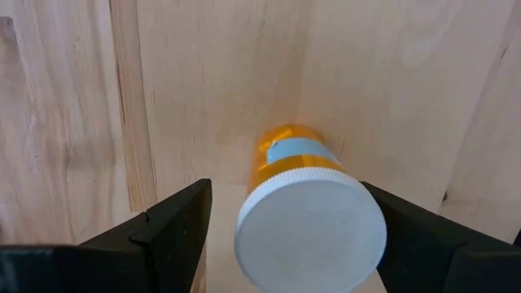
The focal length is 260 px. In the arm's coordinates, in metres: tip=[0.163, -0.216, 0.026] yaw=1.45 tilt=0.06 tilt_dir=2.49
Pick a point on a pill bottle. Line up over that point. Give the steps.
Pill bottle: at (305, 216)
Where the gripper would land: (286, 194)
Offset right in the image ≈ 0.000 m
Offset up in the image ≈ 0.013 m (as if seen from straight overhead; perspective puts the point's pixel below the landing spot)
Image right, in the arm's axes = (cos(yaw), sin(yaw)) = (cos(1.45), sin(1.45)) = (0.121, 0.993)
Image up, in the arm's axes = (-sin(yaw), cos(yaw)) = (-0.993, 0.121)
Move = offset right × image right + offset up × image up = 0.000 × (0.121, 0.993) + 0.013 × (-0.993, 0.121) = (-0.013, 0.002) m
Target = tip + move = (0.163, -0.216) + (-0.013, 0.002) = (0.150, -0.214) m
Length of the move = √((-0.013)² + 0.002²) = 0.013 m
Already lined up (within 0.02 m)? 0.013 < 0.02, so yes
